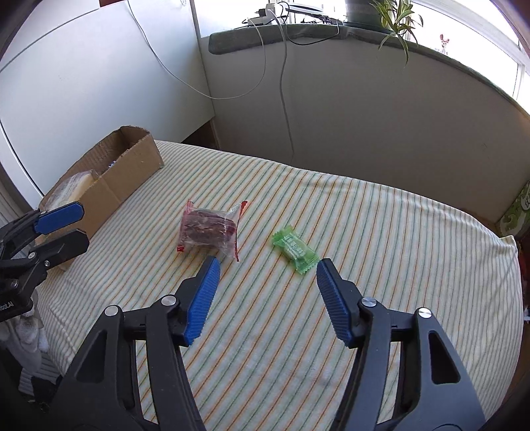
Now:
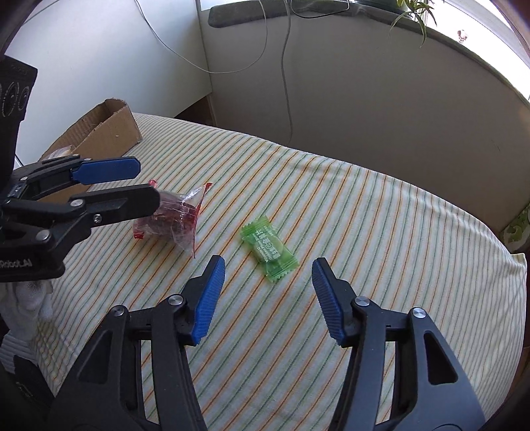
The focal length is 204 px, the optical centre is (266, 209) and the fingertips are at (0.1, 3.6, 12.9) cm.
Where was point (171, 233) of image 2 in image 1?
[216, 243]
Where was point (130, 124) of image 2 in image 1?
[153, 151]
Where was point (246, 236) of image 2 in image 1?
[276, 241]
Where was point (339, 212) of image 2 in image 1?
[346, 217]
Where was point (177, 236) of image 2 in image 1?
[221, 245]
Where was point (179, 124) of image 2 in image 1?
[198, 150]
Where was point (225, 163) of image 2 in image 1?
[248, 185]
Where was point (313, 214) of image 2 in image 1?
[327, 220]
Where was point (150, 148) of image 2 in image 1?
[174, 172]
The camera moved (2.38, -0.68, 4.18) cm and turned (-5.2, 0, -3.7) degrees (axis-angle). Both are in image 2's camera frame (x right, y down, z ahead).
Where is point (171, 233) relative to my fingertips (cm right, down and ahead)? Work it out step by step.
Match in image 1: (216, 243)
Lens distortion: too large to triangulate
Estimated depth ≈ 13.8 cm
Right of the camera ≈ -7.0 cm
Down from the camera ≈ 1.8 cm
From the fingertips = (right, down, depth) - fingertips = (-7.0, 1.8, 13.8) - (0.1, 3.6, 12.9) = (-7.1, -1.8, 0.9) cm
Between the fingers? no
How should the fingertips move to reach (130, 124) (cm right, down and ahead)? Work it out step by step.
Match in image 1: (153, 151)
Lens distortion: too large to triangulate
Estimated depth ≈ 22.2 cm
Right of the camera ≈ -19.1 cm
Down from the camera ≈ -11.9 cm
From the fingertips = (right, down, depth) - fingertips = (-19.1, -11.9, 22.2) - (0.1, 3.6, 12.9) = (-19.2, -15.5, 9.3) cm
Between the fingers? no
